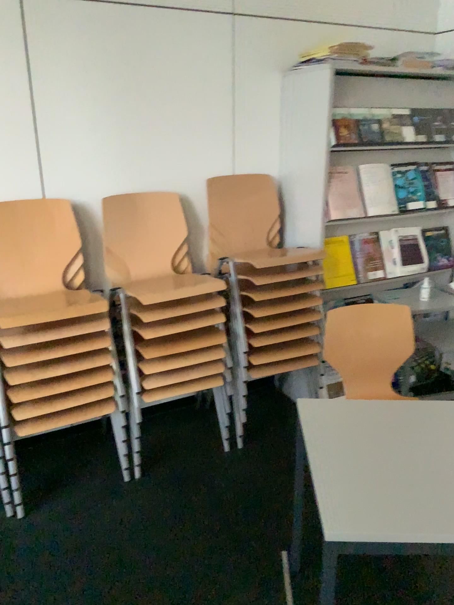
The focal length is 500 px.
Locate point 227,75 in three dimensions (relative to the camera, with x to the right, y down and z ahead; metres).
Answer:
(0.01, -1.13, 2.58)

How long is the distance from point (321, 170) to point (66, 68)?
133 cm

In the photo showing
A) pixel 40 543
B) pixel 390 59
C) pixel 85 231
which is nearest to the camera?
pixel 40 543

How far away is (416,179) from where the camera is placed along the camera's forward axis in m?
2.82

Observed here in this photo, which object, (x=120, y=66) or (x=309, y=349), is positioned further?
(x=309, y=349)

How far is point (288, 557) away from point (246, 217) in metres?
1.66

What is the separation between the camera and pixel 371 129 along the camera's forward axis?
2.56m

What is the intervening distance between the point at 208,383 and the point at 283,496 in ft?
2.01

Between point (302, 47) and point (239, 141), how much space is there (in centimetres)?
61

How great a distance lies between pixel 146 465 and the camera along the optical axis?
2494 millimetres

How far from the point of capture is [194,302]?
2.25 m

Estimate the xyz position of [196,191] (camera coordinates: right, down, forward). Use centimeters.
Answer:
(-16, -56, 269)

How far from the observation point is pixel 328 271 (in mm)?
2729

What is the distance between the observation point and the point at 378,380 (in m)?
2.34

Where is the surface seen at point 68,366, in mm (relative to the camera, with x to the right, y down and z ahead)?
(-658, 295, 2100)

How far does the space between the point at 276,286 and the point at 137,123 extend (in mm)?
1045

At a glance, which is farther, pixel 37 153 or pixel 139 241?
pixel 139 241

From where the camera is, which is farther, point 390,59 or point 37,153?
point 390,59

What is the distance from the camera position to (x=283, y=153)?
2744 mm

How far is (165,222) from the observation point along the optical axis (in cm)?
255

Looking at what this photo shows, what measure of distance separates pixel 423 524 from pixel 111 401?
147cm

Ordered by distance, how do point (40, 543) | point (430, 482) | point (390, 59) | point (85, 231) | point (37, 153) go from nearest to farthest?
1. point (430, 482)
2. point (40, 543)
3. point (37, 153)
4. point (85, 231)
5. point (390, 59)

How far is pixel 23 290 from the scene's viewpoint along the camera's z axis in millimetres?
2271
